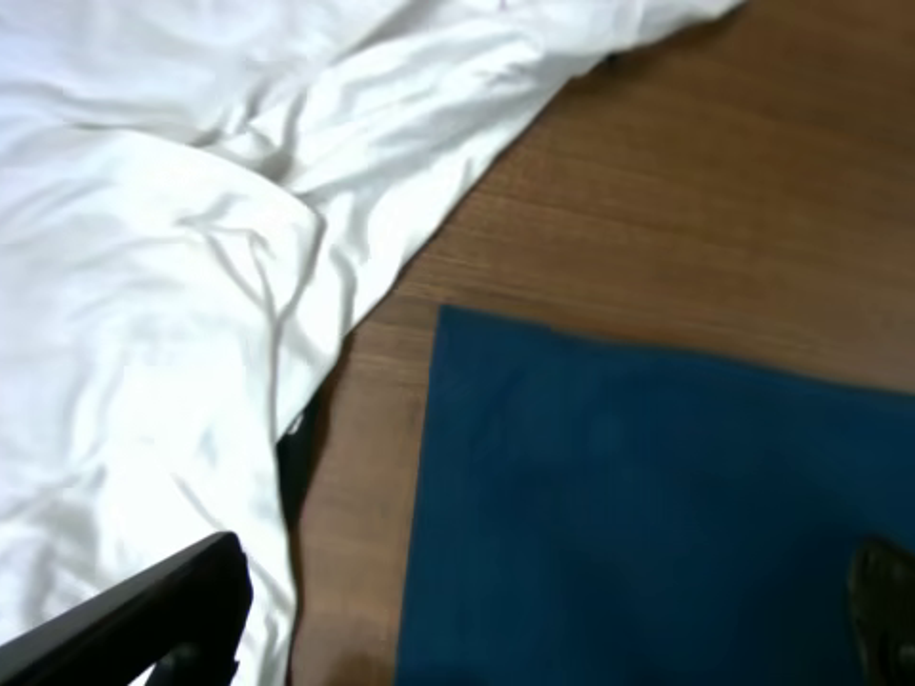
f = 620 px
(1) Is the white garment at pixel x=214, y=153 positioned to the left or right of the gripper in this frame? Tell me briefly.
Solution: Left, judging by the image.
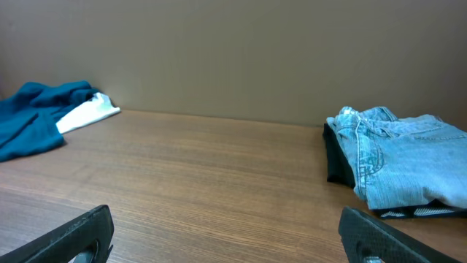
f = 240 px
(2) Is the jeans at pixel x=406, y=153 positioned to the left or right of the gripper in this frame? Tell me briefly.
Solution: Right, judging by the image.
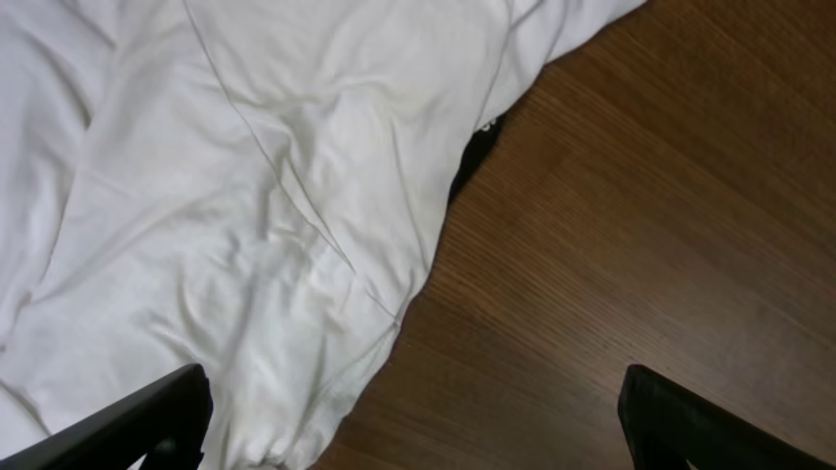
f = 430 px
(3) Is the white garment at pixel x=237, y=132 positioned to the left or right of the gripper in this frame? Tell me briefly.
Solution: Left, judging by the image.
